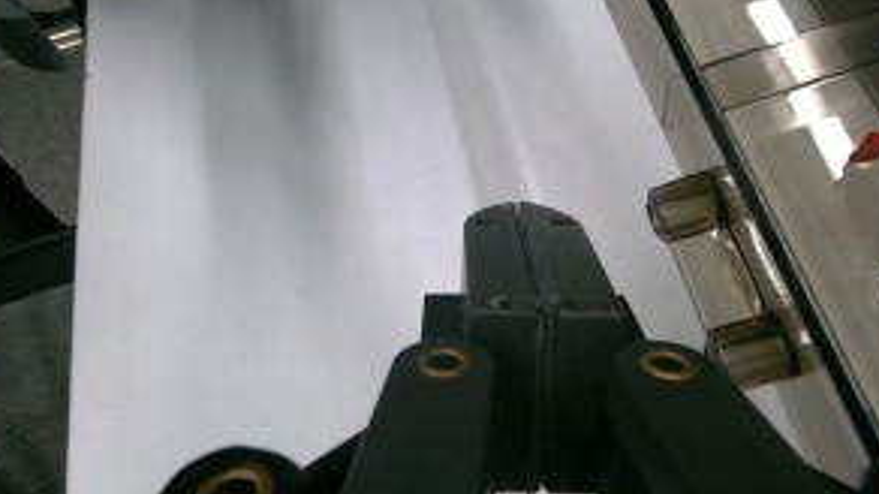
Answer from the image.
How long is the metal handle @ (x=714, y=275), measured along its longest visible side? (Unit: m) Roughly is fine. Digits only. 0.03
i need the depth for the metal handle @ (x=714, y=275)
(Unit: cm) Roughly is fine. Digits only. 10
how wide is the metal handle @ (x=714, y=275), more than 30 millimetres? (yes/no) No
